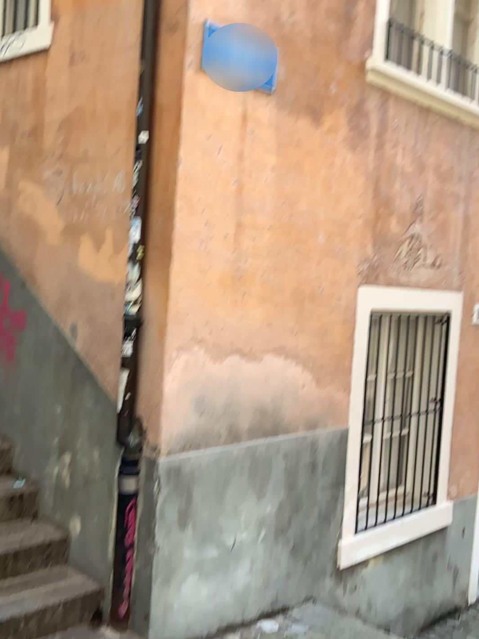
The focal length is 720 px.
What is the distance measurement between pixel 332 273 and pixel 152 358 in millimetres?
1339

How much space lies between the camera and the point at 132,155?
3.52 meters

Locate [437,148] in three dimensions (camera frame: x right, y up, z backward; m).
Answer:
(1.34, 1.16, -4.87)

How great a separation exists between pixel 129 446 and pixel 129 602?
72 centimetres

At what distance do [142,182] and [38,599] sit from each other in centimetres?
198

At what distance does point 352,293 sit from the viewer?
172 inches

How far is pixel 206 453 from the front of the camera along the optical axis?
142 inches

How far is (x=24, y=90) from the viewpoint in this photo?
417 centimetres

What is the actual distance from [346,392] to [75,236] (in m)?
1.85

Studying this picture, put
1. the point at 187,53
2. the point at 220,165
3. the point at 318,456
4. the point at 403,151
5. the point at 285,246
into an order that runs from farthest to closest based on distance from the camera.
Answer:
1. the point at 403,151
2. the point at 318,456
3. the point at 285,246
4. the point at 220,165
5. the point at 187,53

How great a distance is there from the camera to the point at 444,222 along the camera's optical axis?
498 centimetres

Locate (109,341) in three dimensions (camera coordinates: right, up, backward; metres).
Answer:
(-0.65, -0.11, -3.60)

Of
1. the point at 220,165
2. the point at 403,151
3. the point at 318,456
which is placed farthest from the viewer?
the point at 403,151

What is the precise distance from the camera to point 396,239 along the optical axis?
468cm

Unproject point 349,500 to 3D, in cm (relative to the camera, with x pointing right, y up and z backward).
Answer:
(69, -113, -452)

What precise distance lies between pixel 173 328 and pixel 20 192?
1.46 m

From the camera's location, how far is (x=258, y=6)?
11.8 ft

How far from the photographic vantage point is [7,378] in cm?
423

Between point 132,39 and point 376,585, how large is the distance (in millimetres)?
3760

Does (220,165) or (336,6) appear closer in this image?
(220,165)

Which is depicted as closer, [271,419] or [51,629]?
[51,629]

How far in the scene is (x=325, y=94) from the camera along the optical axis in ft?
13.2

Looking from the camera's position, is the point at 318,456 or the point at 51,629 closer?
the point at 51,629
